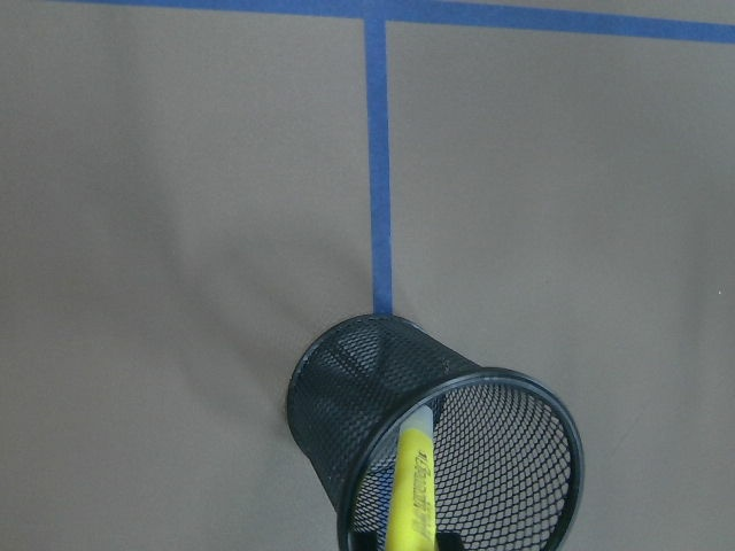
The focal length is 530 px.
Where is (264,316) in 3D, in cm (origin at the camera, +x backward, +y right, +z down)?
(-23.6, -4.6, 1.7)

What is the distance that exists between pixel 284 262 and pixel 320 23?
0.10 meters

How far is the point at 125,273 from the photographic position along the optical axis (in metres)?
0.21

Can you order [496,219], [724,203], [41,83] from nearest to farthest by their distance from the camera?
[41,83] < [496,219] < [724,203]

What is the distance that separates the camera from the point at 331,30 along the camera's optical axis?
8.87 inches

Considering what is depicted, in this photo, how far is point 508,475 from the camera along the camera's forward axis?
0.22 meters

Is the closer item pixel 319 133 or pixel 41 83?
pixel 41 83

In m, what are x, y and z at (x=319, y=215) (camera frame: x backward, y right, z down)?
(-0.237, -0.021, -0.028)

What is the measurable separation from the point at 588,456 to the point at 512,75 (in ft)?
0.73

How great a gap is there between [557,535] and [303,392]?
11.2 cm

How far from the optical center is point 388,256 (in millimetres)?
252

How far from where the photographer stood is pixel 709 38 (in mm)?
295

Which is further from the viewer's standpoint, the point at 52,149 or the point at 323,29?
the point at 323,29

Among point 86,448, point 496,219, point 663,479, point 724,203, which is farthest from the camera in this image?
point 663,479

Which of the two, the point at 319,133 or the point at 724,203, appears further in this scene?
the point at 724,203

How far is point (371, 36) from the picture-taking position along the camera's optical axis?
0.760ft

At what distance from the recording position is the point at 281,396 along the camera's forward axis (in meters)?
0.24

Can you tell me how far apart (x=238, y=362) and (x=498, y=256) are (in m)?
0.14

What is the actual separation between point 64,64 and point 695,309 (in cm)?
35.2

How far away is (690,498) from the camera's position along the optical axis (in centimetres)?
35.5

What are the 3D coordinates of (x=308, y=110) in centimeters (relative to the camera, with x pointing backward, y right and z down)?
(-22.8, -2.5, -7.1)

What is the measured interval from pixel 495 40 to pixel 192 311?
0.19 metres

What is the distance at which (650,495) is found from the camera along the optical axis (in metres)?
0.34
